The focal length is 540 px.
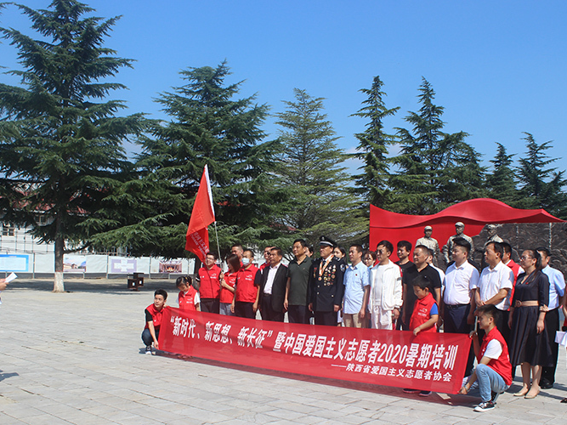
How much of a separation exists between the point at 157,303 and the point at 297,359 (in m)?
2.79

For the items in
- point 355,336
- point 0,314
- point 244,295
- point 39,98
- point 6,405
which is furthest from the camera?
point 39,98

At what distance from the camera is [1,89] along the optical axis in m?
22.5

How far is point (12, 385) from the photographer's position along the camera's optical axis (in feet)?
19.3

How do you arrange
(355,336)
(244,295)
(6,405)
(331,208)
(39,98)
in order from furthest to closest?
(331,208), (39,98), (244,295), (355,336), (6,405)

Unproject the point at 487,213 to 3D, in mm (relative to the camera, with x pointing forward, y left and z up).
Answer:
(18923, -7130, -45)

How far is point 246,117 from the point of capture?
2764cm

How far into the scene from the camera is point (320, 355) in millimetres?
6508

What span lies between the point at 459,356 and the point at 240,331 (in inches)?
122

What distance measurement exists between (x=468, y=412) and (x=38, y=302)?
50.3ft

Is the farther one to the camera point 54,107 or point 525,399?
point 54,107

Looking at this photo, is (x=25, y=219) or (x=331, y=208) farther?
(x=331, y=208)

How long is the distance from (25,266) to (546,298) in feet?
107

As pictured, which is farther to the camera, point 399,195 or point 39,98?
point 399,195

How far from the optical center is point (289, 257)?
116 ft

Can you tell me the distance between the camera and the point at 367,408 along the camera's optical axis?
16.8ft

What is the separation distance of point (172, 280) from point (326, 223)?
1143cm

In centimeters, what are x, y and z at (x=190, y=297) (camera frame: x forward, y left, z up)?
(861, 147, -135)

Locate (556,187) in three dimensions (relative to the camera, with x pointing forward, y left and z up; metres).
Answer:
(43.59, -21.99, 2.02)

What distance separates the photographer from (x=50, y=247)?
45.7 m

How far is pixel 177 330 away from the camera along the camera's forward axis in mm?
8155

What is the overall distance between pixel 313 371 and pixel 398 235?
14.7 m

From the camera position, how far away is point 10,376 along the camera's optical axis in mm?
6364
